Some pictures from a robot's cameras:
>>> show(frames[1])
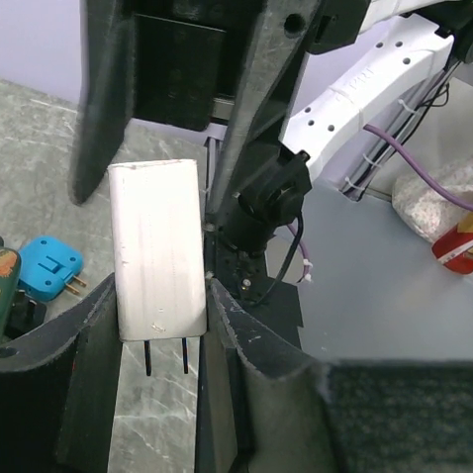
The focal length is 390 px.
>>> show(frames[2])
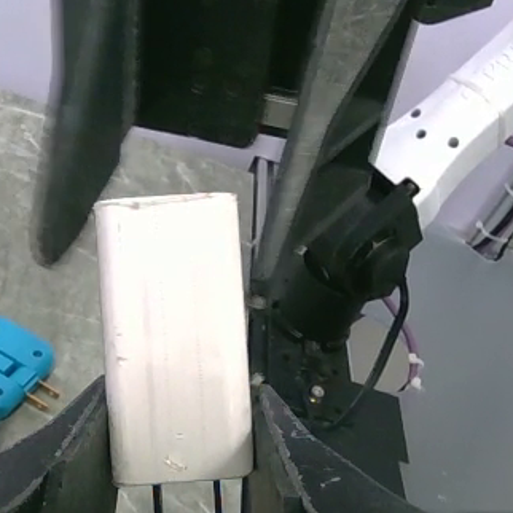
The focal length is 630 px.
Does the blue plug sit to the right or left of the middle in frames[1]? left
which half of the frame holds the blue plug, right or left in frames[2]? left
